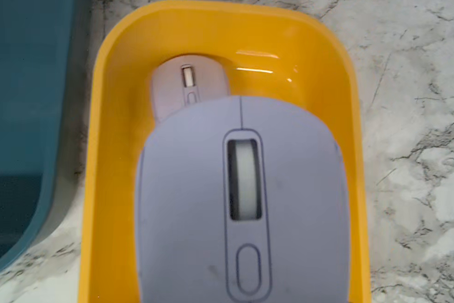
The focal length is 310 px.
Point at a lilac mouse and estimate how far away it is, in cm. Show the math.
Pixel: (240, 216)
Edges: (137, 265), (349, 265)
Apparent size = 349 - 137 = 212 px
Actual size: about 5.1 cm
Depth = focal length * actual size / apparent size = 310 * 5.1 / 212 = 7.5 cm
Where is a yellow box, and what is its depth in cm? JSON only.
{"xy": [101, 216], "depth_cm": 17.5}
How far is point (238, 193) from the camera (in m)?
0.072
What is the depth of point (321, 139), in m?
0.079
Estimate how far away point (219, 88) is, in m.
0.223
